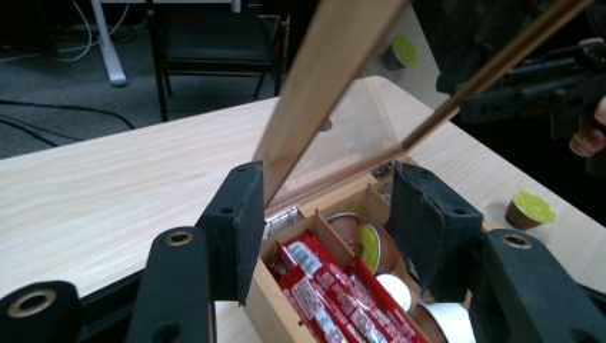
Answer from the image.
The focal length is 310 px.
Looking at this photo, is the surface at (20, 95) or the surface at (556, 87) farther from where the picture was taken?
A: the surface at (556, 87) B: the surface at (20, 95)
=> B
The surface at (556, 87) is how far from the surface at (45, 79)?
A: 4.0ft B: 9.4ft C: 6.2ft
=> C
Range to the surface at (86, 193)?
A: 2.2ft B: 1.1ft C: 8.6ft D: 4.3ft
=> B
Which is further off, the surface at (70, 53) or the surface at (272, 232)?
A: the surface at (70, 53) B: the surface at (272, 232)
=> A
What's the camera depth reading for the surface at (45, 79)?
A: 4.7ft B: 2.7ft
=> A
How far into the scene is the surface at (72, 125), counting from the camera?
A: 1.3ft B: 0.7ft C: 2.3ft D: 4.2ft
=> D
Roughly how far is the surface at (72, 125) from the surface at (20, 95) in the actual scene?
A: 1.0ft B: 2.1ft
=> A
